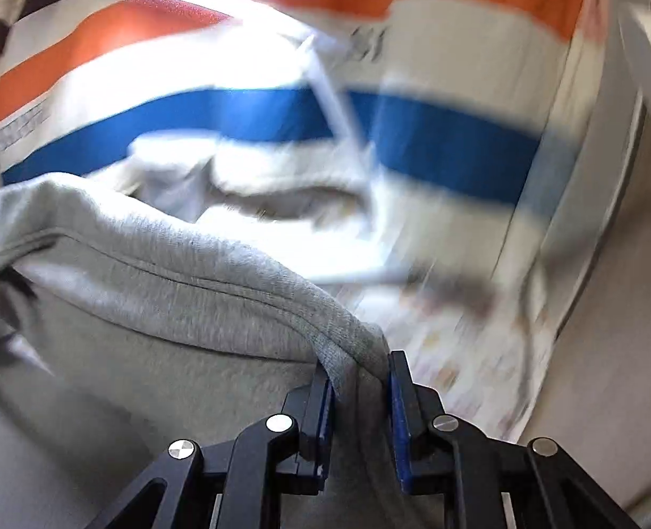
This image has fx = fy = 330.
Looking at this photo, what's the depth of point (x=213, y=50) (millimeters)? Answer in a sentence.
From the viewpoint of this photo, point (x=213, y=50) is 284 mm away.
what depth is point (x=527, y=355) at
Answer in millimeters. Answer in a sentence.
Point (x=527, y=355) is at a depth of 282 mm.
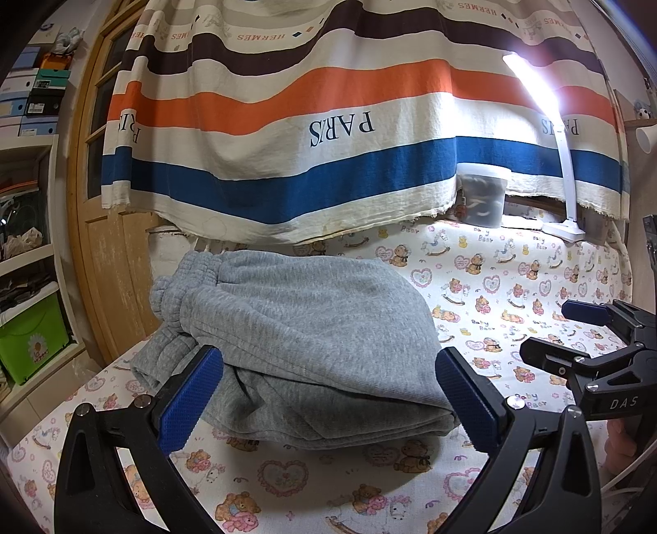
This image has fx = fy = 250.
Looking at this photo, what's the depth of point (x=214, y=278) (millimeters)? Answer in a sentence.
From the viewpoint of this photo, point (x=214, y=278) is 242 mm away.
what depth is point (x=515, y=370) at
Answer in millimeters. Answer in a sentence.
Point (x=515, y=370) is at a depth of 222 mm.
